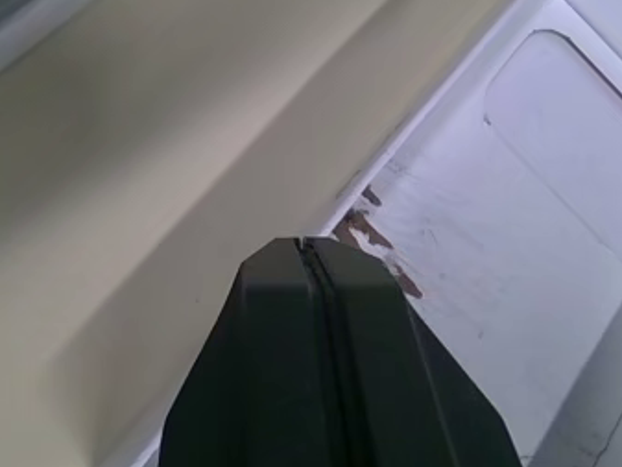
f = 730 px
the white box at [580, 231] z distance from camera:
196 millimetres
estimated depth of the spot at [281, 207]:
165 millimetres
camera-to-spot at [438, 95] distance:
174 millimetres
